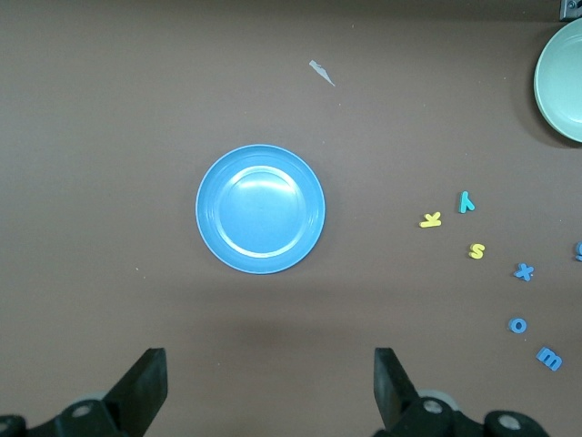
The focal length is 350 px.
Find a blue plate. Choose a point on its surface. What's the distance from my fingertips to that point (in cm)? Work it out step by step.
Where the fingertips would meet: at (271, 355), depth ~ 16.4 cm
Blue plate: at (259, 199), depth ~ 55.7 cm
Forward = object depth - fingertip depth = 55.7 - 16.4 = 39.3 cm
Right of the fingertips ~ -4.4 cm
Down from the fingertips ~ -9.8 cm
Distance = sqrt(forward**2 + right**2 + down**2) = sqrt(39.3**2 + (-4.4)**2 + (-9.8)**2) = 40.7 cm
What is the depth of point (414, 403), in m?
0.11
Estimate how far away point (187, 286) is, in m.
0.57
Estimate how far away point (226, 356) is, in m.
0.57
